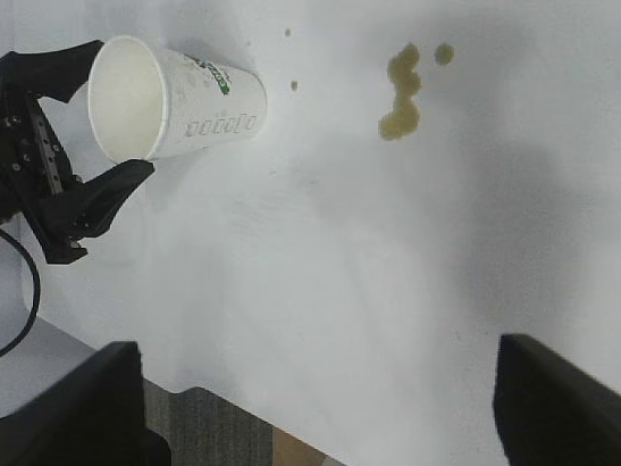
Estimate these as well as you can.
What distance separates the point at (416, 273) from the camera?
Options: 23.9 centimeters | 38.5 centimeters | 100.4 centimeters | 62.2 centimeters
Answer: 38.5 centimeters
How far apart are the point at (286, 331) and the point at (564, 256) in real space, point to point?
Options: 23.4 centimeters | 12.9 centimeters
Answer: 23.4 centimeters
Is the point at (564, 256) in excess of 66 centimeters from the lens?
Options: No | Yes
Answer: No
does the point at (49, 310) sit closer to the lens than the point at (44, 413) does
Options: Yes | No
Answer: No
So how far away from us is the point at (286, 331) in this picture?
Options: 19.5 centimeters | 30.4 centimeters | 47.6 centimeters
Answer: 47.6 centimeters
The point at (0, 362) is less than 40 centimeters from camera, true?
Options: Yes | No
Answer: No
How far from the camera would you say the point at (605, 176) is?
Options: 62.1 centimeters | 30.2 centimeters | 14.7 centimeters | 7.1 centimeters
Answer: 30.2 centimeters
